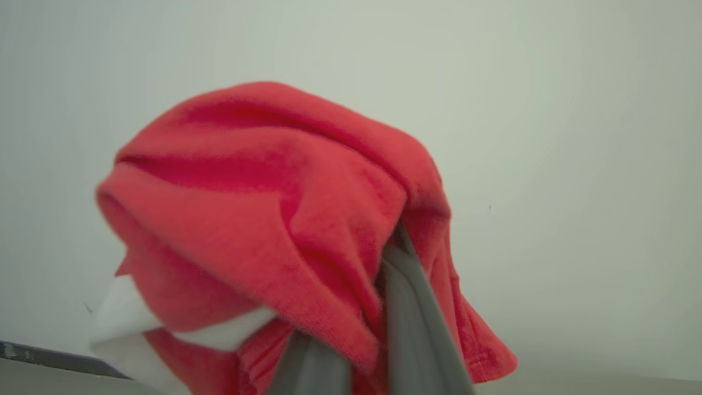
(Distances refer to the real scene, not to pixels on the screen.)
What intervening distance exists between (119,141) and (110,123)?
1.34 inches

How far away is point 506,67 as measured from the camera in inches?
22.56

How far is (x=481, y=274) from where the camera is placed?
26.65 inches

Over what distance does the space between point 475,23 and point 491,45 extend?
48 mm

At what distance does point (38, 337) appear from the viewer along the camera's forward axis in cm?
68.9

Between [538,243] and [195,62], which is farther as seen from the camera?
[538,243]

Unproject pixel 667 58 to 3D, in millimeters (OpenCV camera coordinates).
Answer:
(607, -266, 567)

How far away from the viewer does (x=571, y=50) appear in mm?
565

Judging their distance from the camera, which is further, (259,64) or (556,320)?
(556,320)

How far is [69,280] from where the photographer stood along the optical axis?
0.659m

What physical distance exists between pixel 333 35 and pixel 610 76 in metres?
0.529

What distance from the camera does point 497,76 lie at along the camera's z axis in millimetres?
576

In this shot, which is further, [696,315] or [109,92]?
[696,315]

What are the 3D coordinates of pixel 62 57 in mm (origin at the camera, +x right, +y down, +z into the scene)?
(-522, -253, 553)

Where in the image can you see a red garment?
(266, 212)

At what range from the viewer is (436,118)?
23.36 inches

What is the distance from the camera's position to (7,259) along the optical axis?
2.105ft

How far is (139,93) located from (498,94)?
2.187 feet
